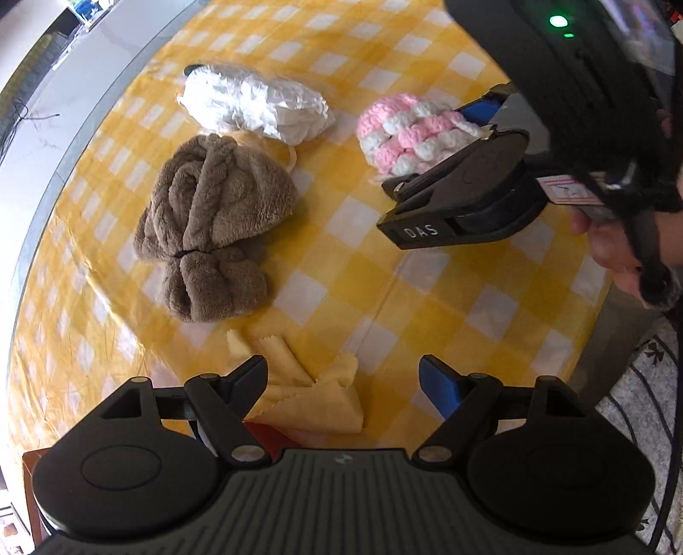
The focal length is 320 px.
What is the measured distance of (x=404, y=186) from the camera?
0.162m

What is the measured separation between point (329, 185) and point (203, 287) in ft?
0.345

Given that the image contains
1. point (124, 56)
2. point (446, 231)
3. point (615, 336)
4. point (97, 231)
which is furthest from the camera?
point (124, 56)

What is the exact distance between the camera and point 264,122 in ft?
0.563

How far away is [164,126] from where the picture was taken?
0.251m

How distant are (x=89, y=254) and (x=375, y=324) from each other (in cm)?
28.7

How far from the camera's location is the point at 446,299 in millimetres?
184

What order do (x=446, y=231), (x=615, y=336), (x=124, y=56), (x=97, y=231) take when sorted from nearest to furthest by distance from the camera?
(x=446, y=231) → (x=615, y=336) → (x=97, y=231) → (x=124, y=56)

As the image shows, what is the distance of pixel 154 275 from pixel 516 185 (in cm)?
24.8

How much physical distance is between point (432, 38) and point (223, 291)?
276mm

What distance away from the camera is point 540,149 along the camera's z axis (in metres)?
0.084

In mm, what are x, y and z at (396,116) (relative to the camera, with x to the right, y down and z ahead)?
(32, -101, 170)

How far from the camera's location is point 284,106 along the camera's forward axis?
166mm

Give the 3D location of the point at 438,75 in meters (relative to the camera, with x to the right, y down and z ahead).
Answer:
(0.077, -0.171, 0.209)

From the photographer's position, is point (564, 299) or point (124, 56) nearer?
point (564, 299)

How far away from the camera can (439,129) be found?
16.8cm

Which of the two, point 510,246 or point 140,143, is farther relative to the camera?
point 140,143

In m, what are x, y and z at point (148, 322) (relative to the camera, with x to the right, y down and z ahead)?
(-0.154, 0.029, 0.217)

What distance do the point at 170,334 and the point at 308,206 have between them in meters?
0.139

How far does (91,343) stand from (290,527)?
0.969ft

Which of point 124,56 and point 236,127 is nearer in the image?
point 236,127

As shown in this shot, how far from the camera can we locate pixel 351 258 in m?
0.198

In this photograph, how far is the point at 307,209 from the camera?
0.681 ft
